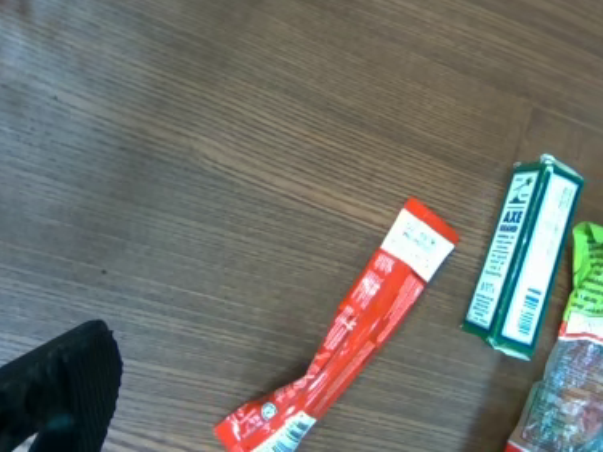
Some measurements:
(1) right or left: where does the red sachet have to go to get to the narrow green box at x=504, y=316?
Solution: Right
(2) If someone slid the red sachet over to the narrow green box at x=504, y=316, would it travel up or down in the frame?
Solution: Up
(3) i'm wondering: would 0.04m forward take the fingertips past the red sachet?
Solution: No
